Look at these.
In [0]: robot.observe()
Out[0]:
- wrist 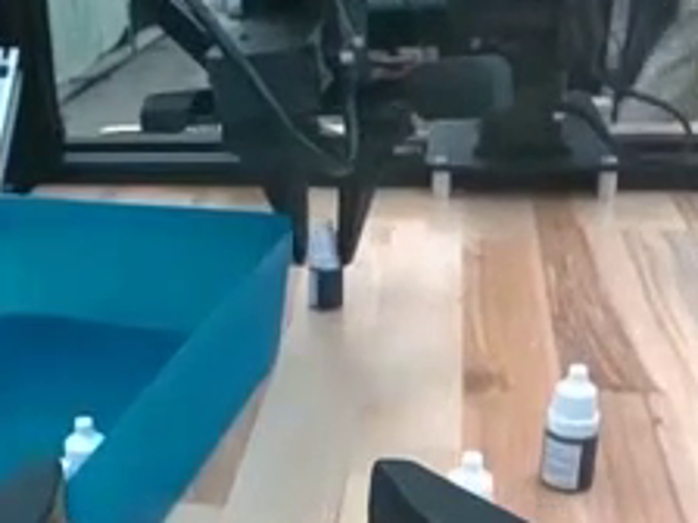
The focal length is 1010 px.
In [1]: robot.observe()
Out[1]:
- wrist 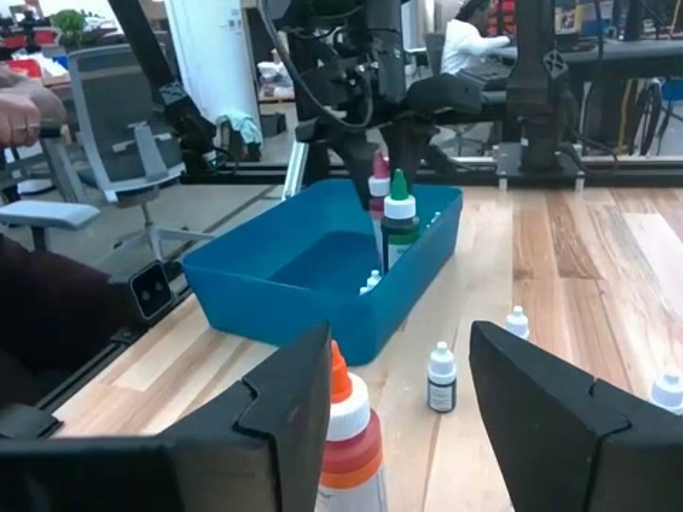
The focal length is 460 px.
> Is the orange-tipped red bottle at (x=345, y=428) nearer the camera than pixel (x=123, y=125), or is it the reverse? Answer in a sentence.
I'd say the orange-tipped red bottle at (x=345, y=428).
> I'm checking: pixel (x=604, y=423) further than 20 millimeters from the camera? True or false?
True
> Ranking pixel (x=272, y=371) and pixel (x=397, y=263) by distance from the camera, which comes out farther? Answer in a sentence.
Pixel (x=397, y=263) is the more distant one.
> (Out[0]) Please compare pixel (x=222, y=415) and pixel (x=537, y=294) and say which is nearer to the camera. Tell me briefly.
pixel (x=222, y=415)
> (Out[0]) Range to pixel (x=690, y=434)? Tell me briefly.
Roughly 450 millimeters.
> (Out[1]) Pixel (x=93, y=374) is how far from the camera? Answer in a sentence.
Its depth is about 382 millimeters.
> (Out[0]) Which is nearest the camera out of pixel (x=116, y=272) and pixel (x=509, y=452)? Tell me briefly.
Looks like pixel (x=509, y=452).
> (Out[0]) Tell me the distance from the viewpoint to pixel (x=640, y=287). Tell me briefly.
Maybe 588 millimeters.
